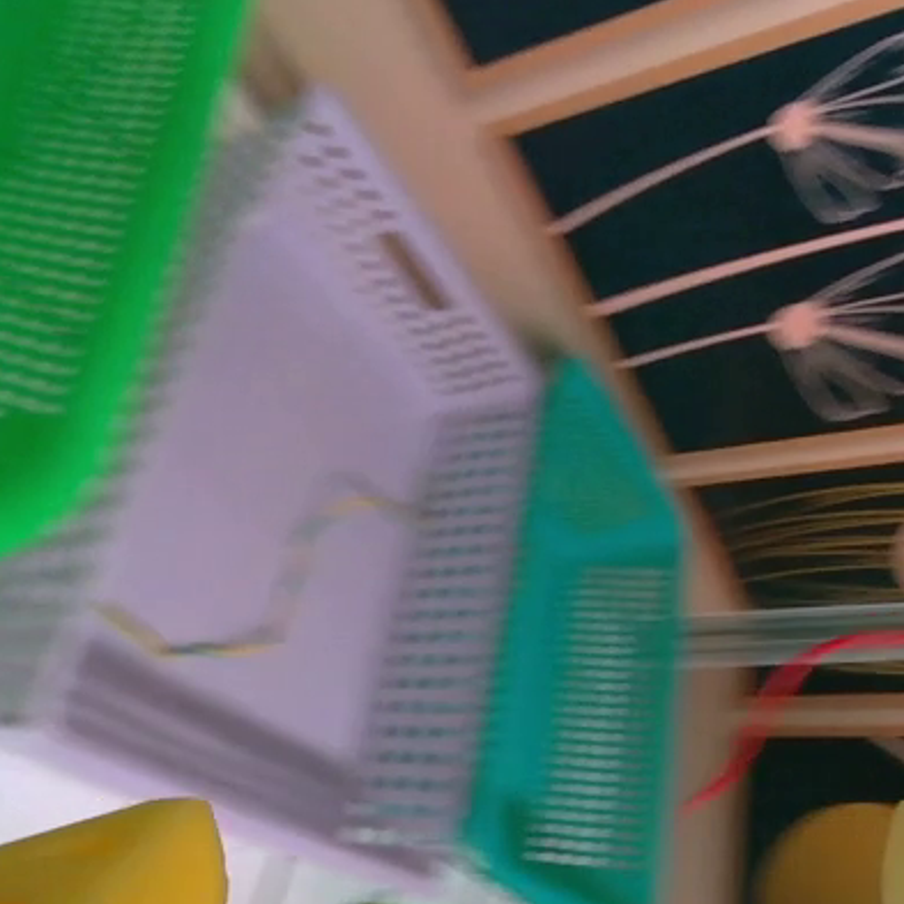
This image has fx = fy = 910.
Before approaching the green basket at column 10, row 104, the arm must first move 8.4 inches left and 2.3 inches up.
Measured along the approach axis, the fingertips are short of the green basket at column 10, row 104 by 12.6 inches.
